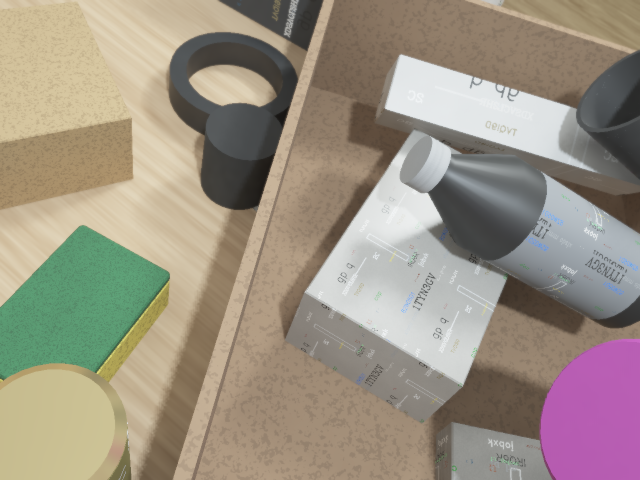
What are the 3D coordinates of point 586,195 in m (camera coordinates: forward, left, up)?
(0.539, -0.229, 0.038)

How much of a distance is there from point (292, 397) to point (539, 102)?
0.26 meters

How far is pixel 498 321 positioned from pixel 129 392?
252 mm

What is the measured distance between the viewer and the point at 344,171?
19.36 inches

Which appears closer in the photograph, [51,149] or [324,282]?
[324,282]

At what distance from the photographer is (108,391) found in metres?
0.23

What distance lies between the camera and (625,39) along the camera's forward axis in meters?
2.09

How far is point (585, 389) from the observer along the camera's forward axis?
257 mm

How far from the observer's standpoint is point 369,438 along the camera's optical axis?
375 millimetres

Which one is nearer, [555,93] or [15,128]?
[15,128]

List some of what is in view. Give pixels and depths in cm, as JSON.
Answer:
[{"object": "box", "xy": [399, 300], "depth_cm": 35.8}]

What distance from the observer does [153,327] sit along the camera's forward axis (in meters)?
0.39

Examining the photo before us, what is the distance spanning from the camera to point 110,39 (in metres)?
0.52

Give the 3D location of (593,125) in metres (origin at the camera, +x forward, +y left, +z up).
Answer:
(0.410, -0.179, 0.075)

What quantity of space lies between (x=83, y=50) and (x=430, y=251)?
0.869 ft

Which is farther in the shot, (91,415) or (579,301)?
(579,301)

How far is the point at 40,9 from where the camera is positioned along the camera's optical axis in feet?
1.42

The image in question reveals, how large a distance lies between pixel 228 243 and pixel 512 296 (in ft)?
0.69
